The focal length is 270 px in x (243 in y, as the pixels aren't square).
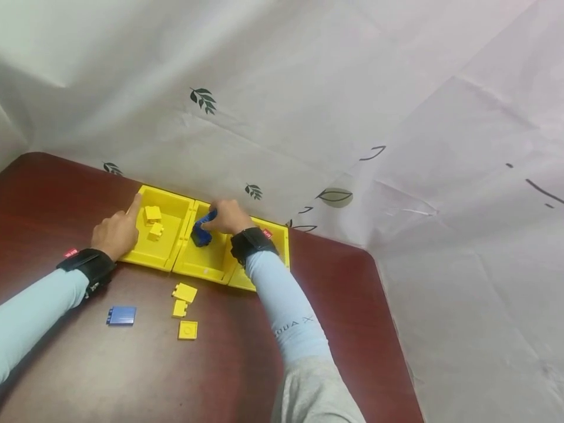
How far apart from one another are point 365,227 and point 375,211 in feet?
0.234

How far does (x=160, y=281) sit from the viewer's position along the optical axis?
0.518m

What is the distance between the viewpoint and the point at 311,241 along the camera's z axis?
0.817m

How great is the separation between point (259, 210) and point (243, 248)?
0.300 meters

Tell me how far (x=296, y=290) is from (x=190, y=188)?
1.324 feet

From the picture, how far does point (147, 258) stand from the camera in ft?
1.611

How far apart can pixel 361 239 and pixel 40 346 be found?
79.2 cm

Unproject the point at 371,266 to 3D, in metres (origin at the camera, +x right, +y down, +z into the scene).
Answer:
(0.260, 0.179, 0.844)

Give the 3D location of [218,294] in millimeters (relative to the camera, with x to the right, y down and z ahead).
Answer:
(-134, 194, 561)

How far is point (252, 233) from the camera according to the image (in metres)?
0.459

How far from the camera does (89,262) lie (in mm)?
373

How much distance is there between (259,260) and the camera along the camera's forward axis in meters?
0.437

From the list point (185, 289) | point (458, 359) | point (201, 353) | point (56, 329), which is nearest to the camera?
point (56, 329)

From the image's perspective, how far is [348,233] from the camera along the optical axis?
33.11 inches

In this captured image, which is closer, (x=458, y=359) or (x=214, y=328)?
(x=214, y=328)

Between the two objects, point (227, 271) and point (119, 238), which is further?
point (227, 271)

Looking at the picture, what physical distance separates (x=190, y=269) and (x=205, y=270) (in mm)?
29

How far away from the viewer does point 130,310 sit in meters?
0.445

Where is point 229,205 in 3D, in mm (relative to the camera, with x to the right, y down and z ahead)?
(-101, -12, 518)

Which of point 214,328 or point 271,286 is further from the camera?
point 214,328

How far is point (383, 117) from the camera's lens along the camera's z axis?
561 mm

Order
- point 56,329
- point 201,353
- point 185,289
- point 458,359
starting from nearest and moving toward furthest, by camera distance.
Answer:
point 56,329 < point 201,353 < point 185,289 < point 458,359

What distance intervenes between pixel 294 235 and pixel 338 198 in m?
0.184
